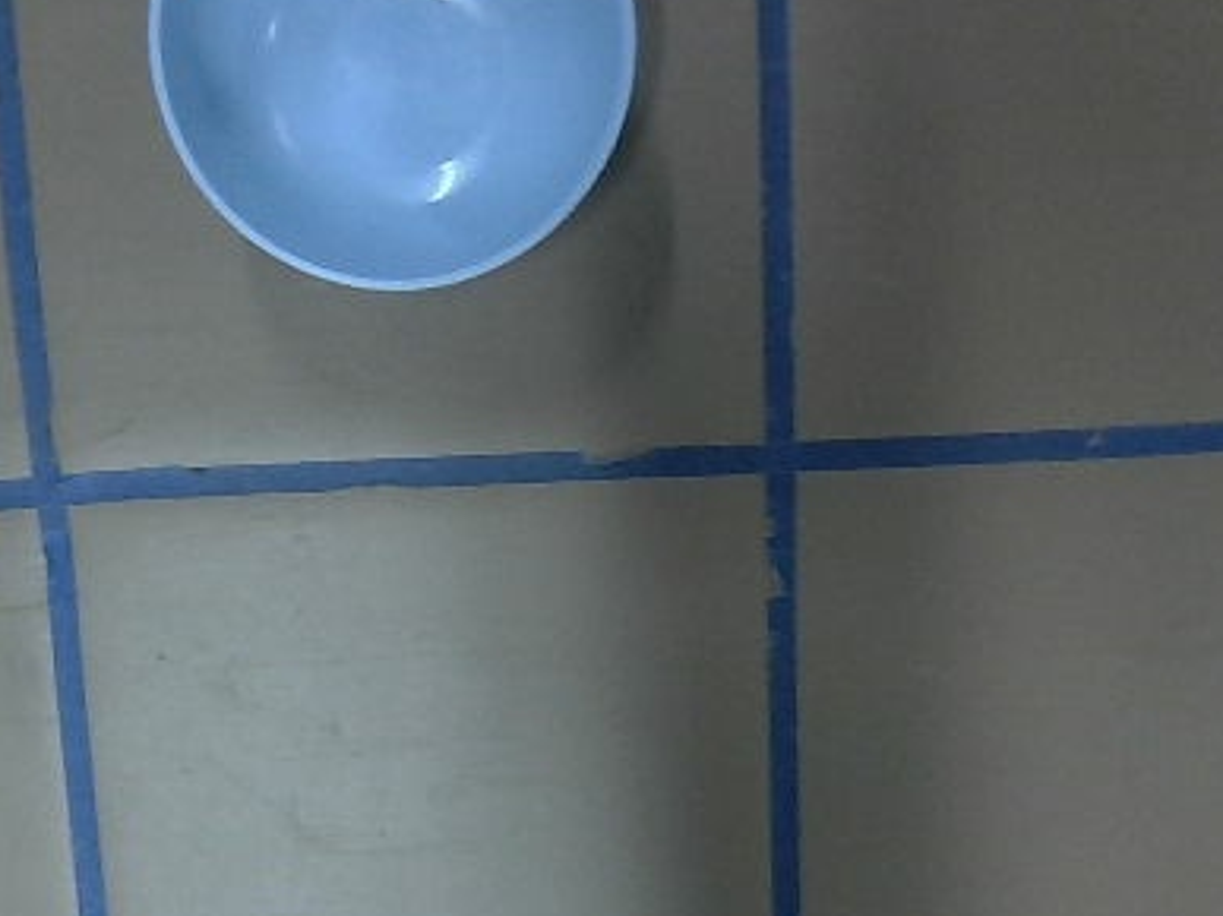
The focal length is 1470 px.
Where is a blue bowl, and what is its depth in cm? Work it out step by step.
Pixel: (393, 77)
Edges: (159, 96), (630, 96)
Size in pixels = 630 - 159 = 471 px
Physical size: about 13.2 cm
Distance from the camera = focal length * physical size / size in pixels = 1470 * 13.2 / 471 = 41.2 cm
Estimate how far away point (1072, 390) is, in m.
0.476
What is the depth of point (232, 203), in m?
0.418
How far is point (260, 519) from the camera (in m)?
0.488
